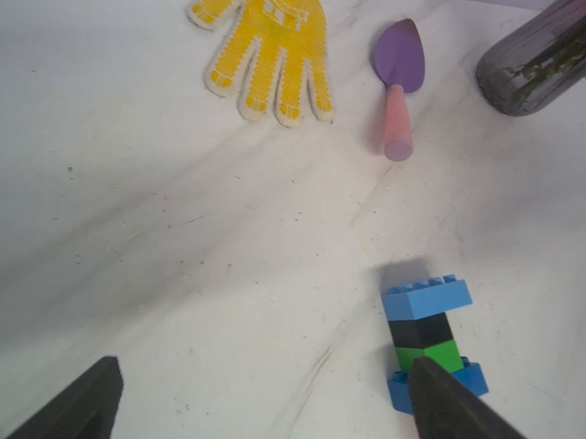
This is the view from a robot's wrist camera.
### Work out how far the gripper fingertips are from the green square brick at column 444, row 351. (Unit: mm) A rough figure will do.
185

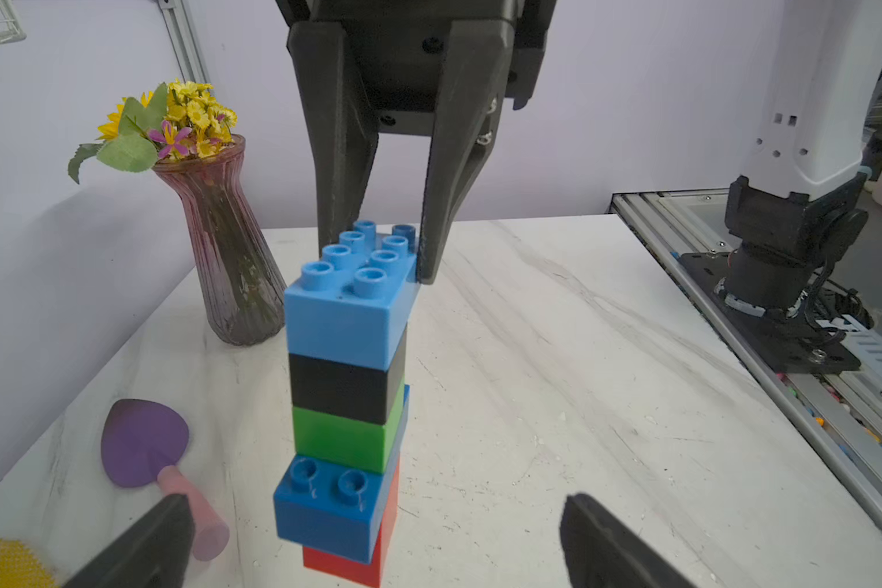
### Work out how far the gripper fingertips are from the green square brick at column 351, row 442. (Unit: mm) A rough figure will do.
32

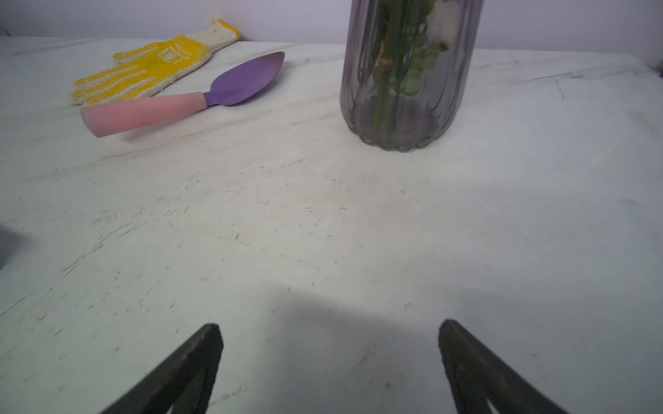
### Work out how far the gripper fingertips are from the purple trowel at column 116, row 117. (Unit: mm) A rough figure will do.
255

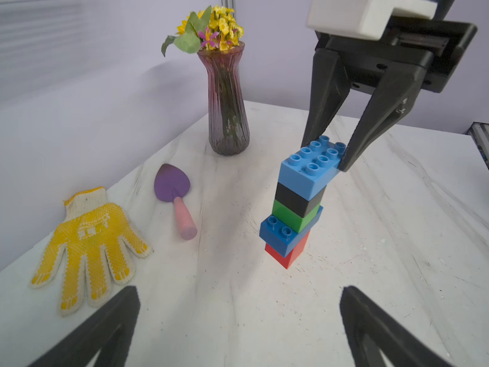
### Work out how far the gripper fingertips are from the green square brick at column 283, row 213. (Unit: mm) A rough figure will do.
103

